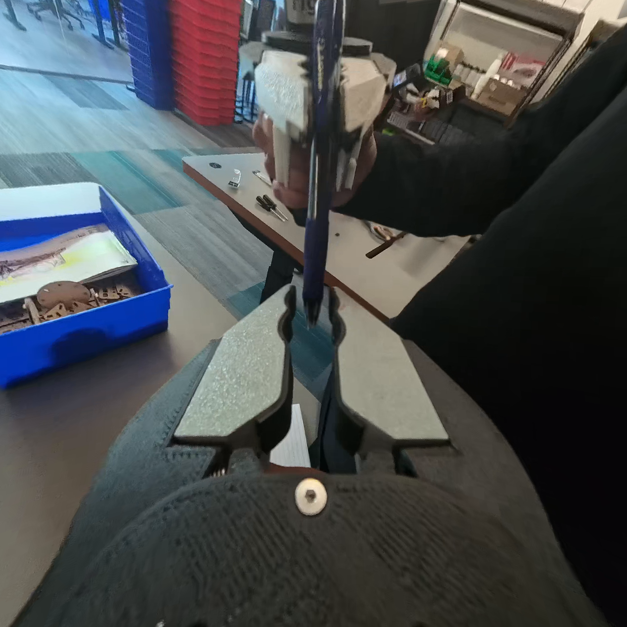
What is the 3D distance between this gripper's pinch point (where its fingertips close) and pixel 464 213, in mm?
270

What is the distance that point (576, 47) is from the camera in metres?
2.33

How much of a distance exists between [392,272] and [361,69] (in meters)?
0.58

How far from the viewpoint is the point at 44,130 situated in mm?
2096

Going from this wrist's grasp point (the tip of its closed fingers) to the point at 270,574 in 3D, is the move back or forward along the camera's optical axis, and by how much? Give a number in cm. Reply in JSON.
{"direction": "back", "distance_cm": 11.1}

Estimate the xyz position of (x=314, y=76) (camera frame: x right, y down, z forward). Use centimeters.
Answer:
(0.1, -9.5, 10.5)

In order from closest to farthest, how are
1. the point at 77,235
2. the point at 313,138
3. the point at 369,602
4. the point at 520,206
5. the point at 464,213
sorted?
1. the point at 369,602
2. the point at 313,138
3. the point at 520,206
4. the point at 464,213
5. the point at 77,235

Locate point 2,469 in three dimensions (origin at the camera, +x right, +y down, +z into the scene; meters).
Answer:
(-0.320, 0.160, 0.271)

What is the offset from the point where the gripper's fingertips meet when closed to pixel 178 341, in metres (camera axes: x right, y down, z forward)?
(-0.216, 0.060, 0.268)

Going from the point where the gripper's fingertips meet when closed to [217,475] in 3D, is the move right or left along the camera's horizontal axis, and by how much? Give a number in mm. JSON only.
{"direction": "left", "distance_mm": 22}

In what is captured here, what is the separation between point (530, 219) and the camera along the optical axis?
22.0 centimetres

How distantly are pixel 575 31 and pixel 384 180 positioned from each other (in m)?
3.60

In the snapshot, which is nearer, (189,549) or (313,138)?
(189,549)

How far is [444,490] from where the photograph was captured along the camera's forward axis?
0.05 m

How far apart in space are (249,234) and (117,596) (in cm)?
208.4

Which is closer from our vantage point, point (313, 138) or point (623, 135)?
point (313, 138)

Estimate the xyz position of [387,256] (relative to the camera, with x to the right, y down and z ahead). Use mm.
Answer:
(208, -159, 736)

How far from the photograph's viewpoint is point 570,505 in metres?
0.18

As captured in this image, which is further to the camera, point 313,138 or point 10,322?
point 10,322

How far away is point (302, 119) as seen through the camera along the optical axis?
0.10 m

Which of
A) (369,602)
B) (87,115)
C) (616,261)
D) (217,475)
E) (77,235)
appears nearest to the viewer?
(369,602)

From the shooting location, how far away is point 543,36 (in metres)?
2.39

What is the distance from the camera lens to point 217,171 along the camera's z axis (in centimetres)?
77.0

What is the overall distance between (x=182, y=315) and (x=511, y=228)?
46.7 centimetres

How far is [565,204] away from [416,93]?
4.259 ft

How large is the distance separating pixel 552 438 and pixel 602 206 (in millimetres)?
164

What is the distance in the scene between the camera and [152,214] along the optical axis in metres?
1.80
